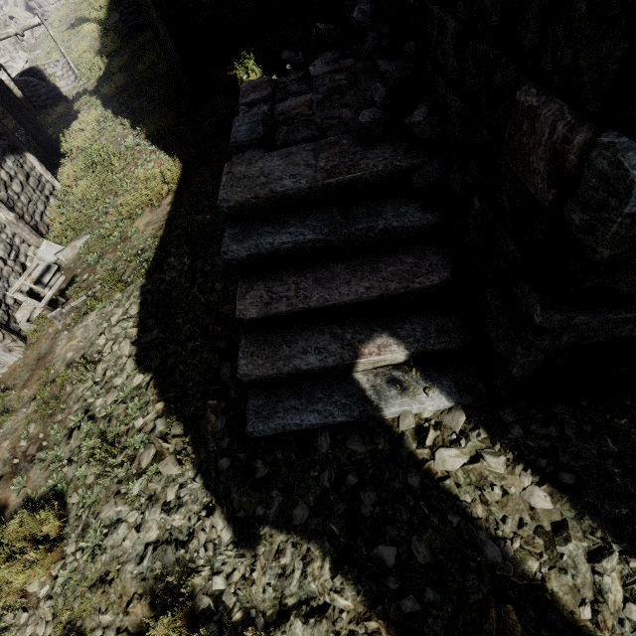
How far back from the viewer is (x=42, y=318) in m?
5.46

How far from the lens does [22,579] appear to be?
3090 millimetres

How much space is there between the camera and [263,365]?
3.26m

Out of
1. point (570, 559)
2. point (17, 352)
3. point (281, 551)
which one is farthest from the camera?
point (17, 352)

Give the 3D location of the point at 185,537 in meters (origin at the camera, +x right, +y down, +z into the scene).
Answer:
(-1.28, 2.12, 3.08)

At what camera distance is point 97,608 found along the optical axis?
2.96 meters

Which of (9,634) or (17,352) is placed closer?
(9,634)

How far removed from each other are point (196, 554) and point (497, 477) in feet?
9.16

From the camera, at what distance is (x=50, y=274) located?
5.79m

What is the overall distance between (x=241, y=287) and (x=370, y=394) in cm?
180

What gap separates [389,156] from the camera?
10.8ft

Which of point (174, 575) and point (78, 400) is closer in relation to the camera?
point (174, 575)

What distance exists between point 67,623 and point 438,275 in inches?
189

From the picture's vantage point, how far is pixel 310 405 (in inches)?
129

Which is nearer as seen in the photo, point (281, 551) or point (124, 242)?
point (281, 551)

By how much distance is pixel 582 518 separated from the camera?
2416 mm

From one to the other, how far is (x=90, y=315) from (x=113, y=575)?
3670 millimetres

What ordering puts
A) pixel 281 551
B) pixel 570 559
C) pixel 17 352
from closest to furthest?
pixel 570 559
pixel 281 551
pixel 17 352

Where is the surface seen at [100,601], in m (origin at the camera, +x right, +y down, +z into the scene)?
(-2.04, 2.66, 2.99)

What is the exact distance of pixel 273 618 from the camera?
8.51ft

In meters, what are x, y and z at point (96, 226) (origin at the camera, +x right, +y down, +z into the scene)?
(-4.55, -1.89, 6.54)

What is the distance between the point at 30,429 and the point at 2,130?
22.0 ft

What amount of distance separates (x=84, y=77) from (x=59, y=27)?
254 inches
